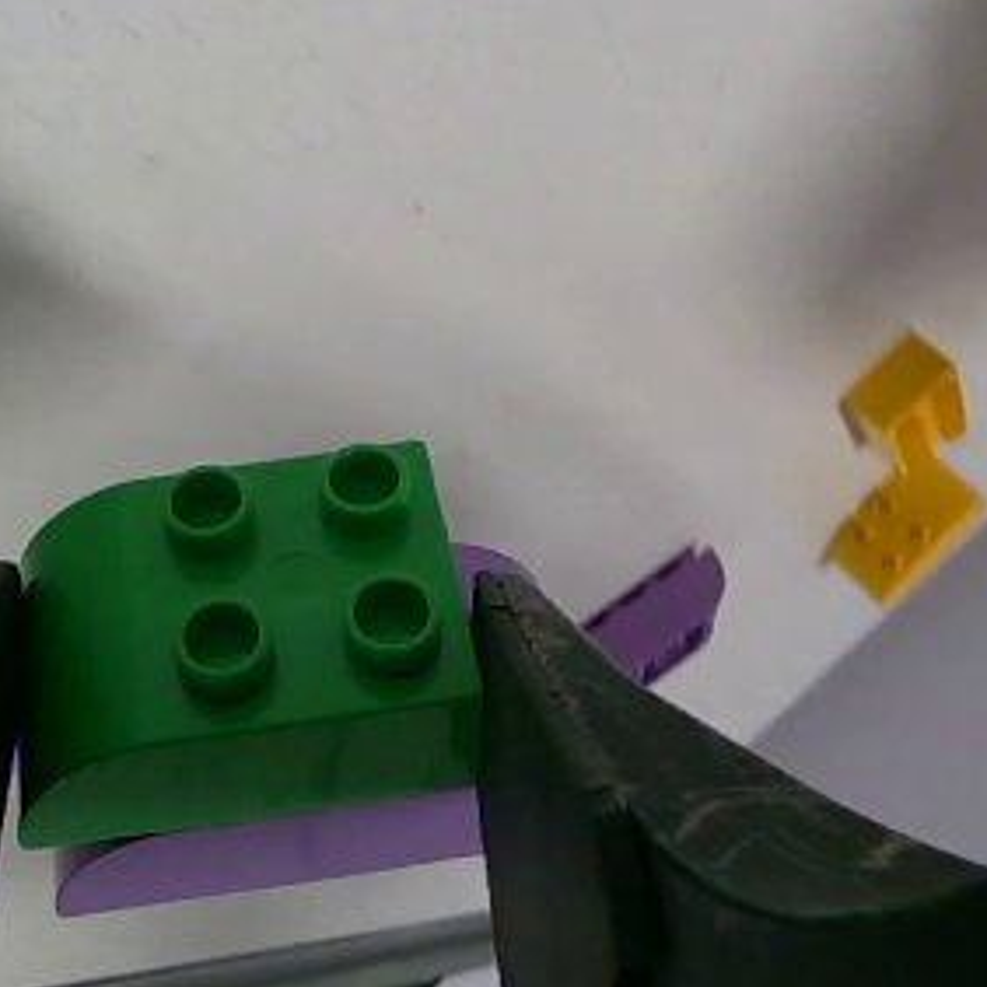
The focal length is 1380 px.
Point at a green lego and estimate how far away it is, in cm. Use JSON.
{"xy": [246, 642], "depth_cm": 13.1}
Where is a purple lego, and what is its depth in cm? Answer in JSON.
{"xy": [659, 621], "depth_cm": 46.3}
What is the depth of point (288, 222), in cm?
22.9
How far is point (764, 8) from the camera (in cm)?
26.8
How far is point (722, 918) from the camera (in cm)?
6.0
